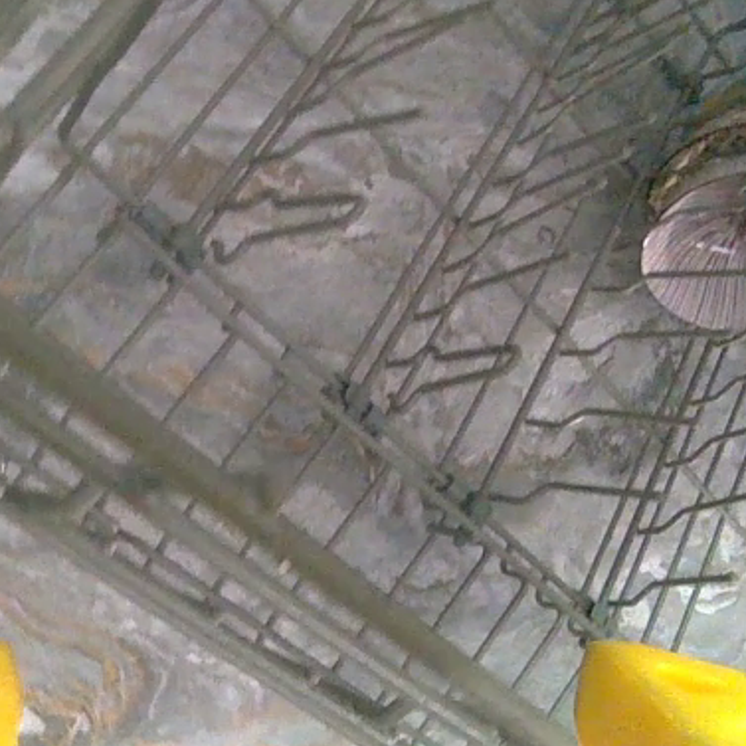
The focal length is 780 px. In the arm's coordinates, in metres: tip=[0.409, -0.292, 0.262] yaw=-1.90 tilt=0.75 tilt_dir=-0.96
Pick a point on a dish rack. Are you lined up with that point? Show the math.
Dish rack: pixel (147, 303)
Spot straight below the gripper: (2, 555)
Error right in the image ≈ 0.055 m
Error up in the image ≈ 0.106 m
Image right, in the arm's axes = (cos(yaw), sin(yaw)) = (cos(-1.90), sin(-1.90)) = (-0.323, -0.946)
Image up, in the arm's axes = (-sin(yaw), cos(yaw)) = (0.946, -0.323)
Move = error right · image right + error up · image up = 0.055 · (-0.323, -0.946) + 0.106 · (0.946, -0.323) = (0.083, -0.086) m
New position = tip + move = (0.409, -0.292) + (0.083, -0.086) = (0.492, -0.378) m
Length of the move = √(0.083² + (-0.086)²) = 0.120 m
Lined up (within 0.02 m)? 0.120 ≥ 0.02, so no
